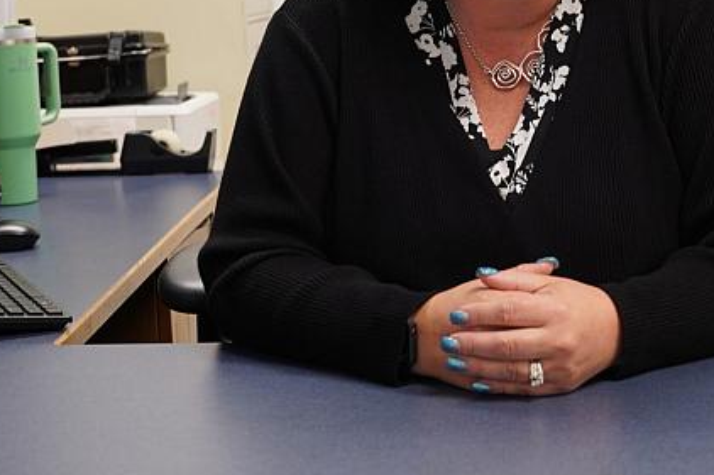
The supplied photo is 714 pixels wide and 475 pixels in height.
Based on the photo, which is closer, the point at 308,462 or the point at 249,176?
the point at 308,462

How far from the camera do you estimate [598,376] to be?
1.28m

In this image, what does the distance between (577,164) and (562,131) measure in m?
0.04

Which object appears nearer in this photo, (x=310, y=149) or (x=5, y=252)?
(x=310, y=149)

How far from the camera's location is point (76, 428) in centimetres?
119

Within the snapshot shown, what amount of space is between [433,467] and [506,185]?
0.49m

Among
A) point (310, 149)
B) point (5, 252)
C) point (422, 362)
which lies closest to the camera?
point (422, 362)

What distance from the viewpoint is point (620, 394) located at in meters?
1.23

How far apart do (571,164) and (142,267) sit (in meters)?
0.65

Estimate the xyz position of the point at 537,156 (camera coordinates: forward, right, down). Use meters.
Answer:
(1.47, 0.18, -0.08)

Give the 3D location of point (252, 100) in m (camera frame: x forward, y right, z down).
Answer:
(1.53, -0.11, -0.14)

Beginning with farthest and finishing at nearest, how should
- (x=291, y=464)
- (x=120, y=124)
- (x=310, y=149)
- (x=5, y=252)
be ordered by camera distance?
(x=120, y=124) → (x=5, y=252) → (x=310, y=149) → (x=291, y=464)

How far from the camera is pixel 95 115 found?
106 inches

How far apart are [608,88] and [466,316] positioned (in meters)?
0.37

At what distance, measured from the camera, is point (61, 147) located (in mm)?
2653

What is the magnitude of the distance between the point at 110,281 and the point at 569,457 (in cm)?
80

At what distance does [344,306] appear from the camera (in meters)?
1.33

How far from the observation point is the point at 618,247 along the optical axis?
1467 mm

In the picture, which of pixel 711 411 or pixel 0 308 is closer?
pixel 711 411

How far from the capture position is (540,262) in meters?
1.33

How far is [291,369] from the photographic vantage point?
1352mm

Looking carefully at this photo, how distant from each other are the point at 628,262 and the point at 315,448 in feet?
1.60

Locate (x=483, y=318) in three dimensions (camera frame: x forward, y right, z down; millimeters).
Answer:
(1245, 108, 69)
